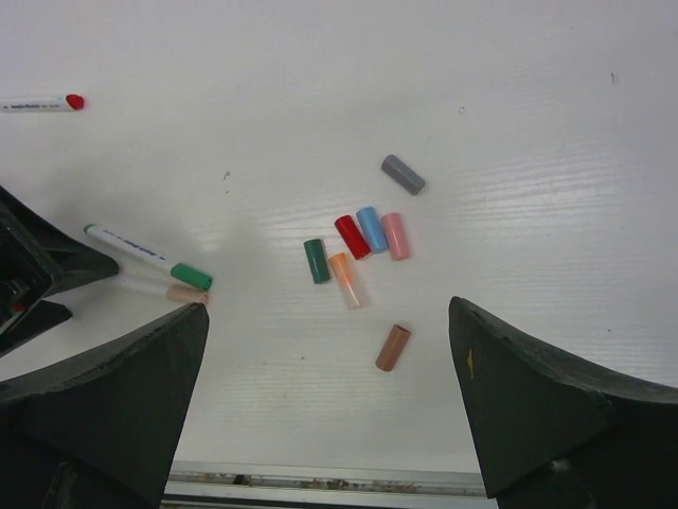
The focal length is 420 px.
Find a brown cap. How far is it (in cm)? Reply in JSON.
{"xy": [398, 336], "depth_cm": 27.7}
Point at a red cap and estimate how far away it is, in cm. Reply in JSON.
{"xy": [350, 232], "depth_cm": 28.6}
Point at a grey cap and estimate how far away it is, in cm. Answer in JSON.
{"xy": [394, 167], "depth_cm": 28.0}
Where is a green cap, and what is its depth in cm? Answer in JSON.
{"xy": [184, 273], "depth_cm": 31.7}
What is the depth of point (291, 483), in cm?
31.0
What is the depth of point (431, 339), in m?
0.279
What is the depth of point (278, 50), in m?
0.313
